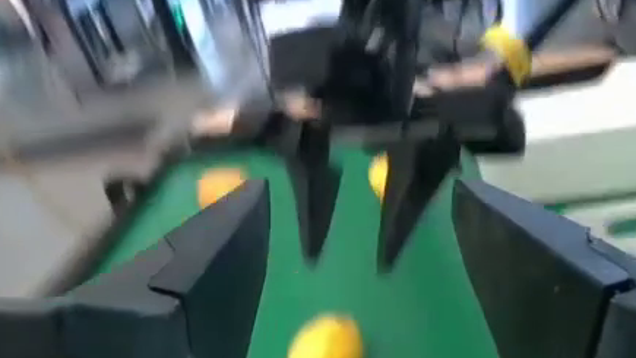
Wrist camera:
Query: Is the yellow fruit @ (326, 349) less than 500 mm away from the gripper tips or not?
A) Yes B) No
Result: A)
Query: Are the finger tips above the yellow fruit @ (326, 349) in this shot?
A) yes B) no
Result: A)
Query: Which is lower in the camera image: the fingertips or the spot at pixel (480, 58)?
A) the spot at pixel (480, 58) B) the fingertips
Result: B)
